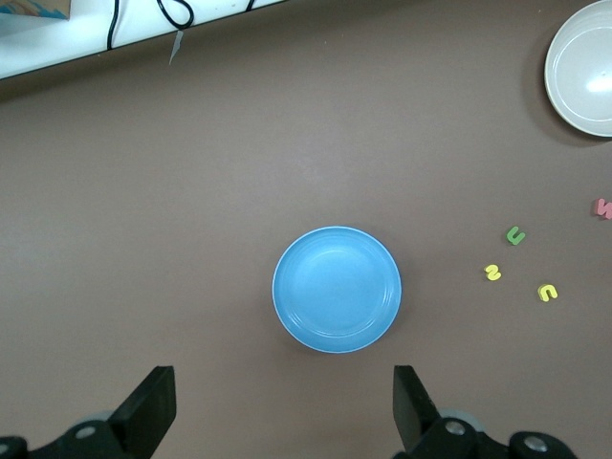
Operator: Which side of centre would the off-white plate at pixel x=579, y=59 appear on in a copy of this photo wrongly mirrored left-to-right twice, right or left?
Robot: right
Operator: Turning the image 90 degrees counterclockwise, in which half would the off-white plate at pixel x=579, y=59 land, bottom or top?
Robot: top
